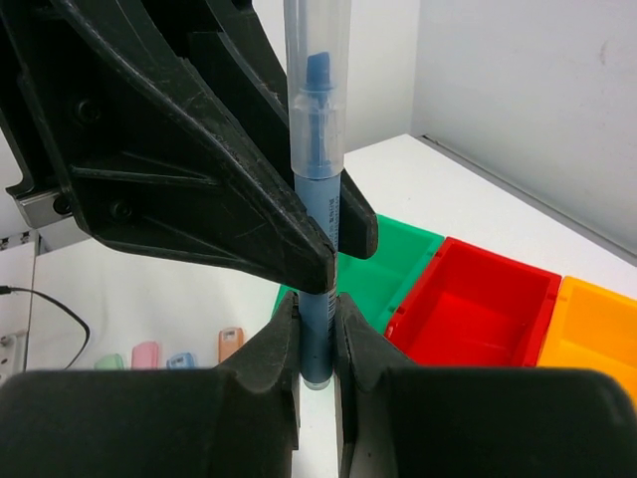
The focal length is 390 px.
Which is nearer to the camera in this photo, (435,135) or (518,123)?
(518,123)

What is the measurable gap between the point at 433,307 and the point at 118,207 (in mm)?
385

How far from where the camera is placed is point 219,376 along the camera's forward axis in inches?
1.53

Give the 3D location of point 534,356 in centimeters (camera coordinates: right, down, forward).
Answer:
(17.0, 9.2, 31.2)

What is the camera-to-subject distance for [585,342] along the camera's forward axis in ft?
1.282

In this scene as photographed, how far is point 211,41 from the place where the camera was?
0.107m

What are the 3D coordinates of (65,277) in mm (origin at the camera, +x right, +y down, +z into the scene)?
(-363, 50, 545)

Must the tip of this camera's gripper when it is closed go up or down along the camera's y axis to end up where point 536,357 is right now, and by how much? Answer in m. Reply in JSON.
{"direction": "down", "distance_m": 0.069}

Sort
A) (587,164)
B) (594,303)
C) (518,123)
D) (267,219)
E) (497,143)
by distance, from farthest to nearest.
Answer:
1. (497,143)
2. (518,123)
3. (587,164)
4. (594,303)
5. (267,219)

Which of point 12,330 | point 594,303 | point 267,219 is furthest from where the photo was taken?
point 12,330

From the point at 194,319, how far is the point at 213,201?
0.403 metres

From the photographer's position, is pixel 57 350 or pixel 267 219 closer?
pixel 267 219

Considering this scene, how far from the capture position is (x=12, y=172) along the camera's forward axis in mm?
605

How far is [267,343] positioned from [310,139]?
0.049m

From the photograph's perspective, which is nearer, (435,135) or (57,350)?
(57,350)

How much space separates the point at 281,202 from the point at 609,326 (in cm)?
40.2

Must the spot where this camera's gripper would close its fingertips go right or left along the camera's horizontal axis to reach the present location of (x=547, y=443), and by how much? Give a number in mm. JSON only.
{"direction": "right", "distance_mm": 20}

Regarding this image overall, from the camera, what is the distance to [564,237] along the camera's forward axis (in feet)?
1.757

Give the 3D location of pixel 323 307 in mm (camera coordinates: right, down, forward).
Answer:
(0, 18, 108)

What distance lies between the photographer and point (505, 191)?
63.1cm

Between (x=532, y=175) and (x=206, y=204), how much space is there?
701 millimetres

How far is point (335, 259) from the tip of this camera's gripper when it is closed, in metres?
0.056

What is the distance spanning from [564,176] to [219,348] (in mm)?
580

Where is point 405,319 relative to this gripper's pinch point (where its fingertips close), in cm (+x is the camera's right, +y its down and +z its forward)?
(7.7, 4.8, 21.0)

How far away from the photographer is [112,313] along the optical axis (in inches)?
19.17

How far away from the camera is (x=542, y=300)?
36.2 cm

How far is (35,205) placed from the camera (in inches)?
4.59
